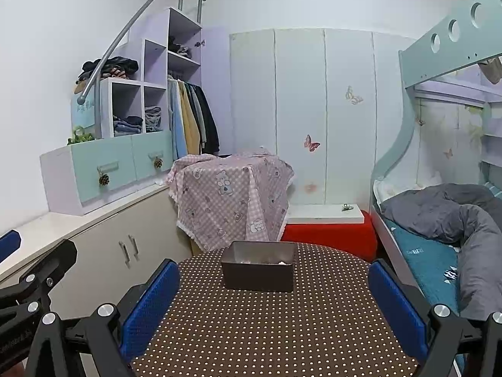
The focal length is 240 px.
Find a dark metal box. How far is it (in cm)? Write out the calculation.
Pixel: (257, 266)
Endpoints: (221, 265), (294, 267)
Span in pixels = √((294 - 221)² + (267 - 265)²) = 73 px
True span ≈ 14.1 cm
Distance = focal length × true span / span in pixels = 240 × 14.1 / 73 = 46.4 cm
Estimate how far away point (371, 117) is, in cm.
163.9
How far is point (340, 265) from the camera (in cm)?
51.7
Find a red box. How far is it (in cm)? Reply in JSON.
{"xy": [327, 229], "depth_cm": 157.9}
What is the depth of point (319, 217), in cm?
163.5
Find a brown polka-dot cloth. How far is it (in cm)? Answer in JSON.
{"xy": [274, 359], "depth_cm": 28.3}
